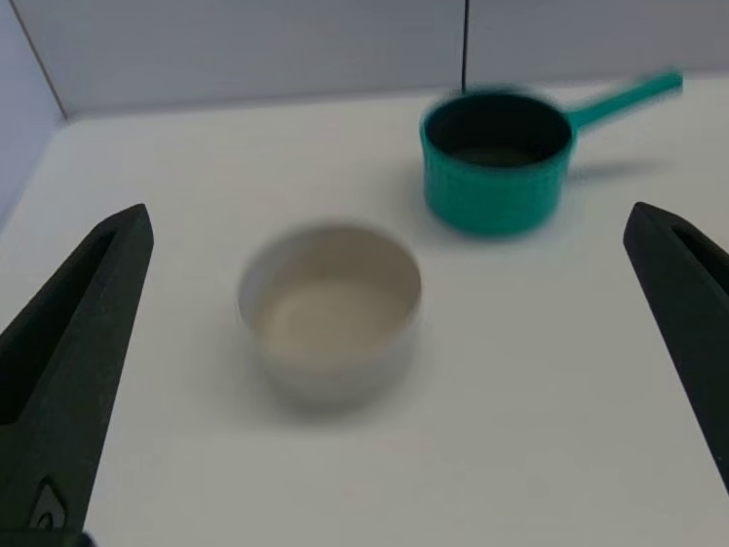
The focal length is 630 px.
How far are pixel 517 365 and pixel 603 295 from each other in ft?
0.276

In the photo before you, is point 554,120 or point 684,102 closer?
point 554,120

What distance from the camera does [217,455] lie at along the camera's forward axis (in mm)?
380

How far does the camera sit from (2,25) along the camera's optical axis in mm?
541

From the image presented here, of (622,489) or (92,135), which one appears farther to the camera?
(92,135)

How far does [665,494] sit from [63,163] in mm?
557

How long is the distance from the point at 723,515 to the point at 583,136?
0.326m

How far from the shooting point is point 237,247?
1.629ft

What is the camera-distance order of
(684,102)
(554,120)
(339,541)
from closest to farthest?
(339,541) < (554,120) < (684,102)

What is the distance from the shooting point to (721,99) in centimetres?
57.5

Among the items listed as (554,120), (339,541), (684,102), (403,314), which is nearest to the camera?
(339,541)

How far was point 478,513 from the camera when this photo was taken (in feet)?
1.147

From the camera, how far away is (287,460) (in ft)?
1.231

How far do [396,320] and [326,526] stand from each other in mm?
133

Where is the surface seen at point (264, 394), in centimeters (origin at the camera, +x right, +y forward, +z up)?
(-6.4, 40.5, -7.7)

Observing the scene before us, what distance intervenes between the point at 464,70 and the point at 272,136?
197mm

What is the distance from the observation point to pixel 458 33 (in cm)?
57.8

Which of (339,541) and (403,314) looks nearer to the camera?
(339,541)

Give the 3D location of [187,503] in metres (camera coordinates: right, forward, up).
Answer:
(-0.102, 0.362, -0.131)

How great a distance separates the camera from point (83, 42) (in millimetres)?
580

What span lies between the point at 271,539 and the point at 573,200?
334mm

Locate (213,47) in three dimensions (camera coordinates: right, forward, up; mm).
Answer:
(-145, 587, 218)

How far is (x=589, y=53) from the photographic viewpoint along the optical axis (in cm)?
59.2
